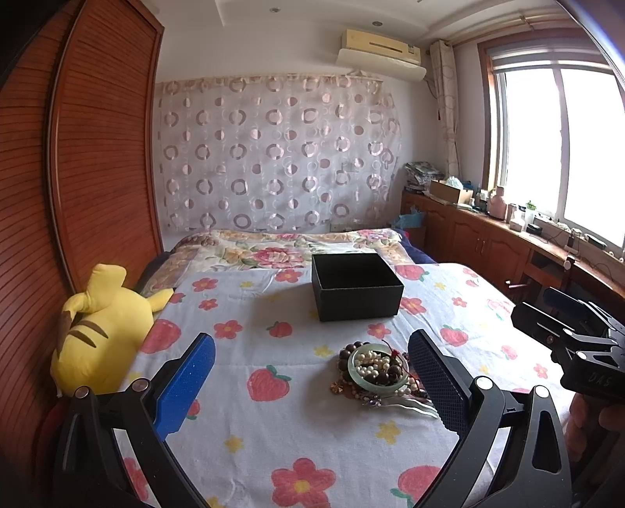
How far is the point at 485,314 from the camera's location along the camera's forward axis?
33.2 cm

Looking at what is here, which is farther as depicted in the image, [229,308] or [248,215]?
[248,215]

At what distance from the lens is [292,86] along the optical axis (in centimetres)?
149.6

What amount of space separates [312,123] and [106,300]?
1.783 m

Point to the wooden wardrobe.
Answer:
(78,164)

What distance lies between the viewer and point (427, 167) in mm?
1788

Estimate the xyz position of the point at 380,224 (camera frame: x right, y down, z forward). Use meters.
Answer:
(0.609, -0.356, 2.067)

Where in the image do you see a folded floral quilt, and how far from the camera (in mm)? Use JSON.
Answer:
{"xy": [281, 250], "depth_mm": 1207}

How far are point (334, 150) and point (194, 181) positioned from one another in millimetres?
1148

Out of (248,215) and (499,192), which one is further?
(248,215)

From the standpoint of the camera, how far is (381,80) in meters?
1.520

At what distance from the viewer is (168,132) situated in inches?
57.44

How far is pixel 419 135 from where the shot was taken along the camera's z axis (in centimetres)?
174.3

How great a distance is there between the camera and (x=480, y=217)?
3.732ft

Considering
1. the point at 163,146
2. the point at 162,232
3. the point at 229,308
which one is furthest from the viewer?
the point at 162,232

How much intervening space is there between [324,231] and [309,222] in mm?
152

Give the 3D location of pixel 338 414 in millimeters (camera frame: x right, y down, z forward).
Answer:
(25, 147, 200)

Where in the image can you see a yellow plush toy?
[102, 328]

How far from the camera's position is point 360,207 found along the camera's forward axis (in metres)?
1.986

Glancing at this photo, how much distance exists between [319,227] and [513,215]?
4.950 ft
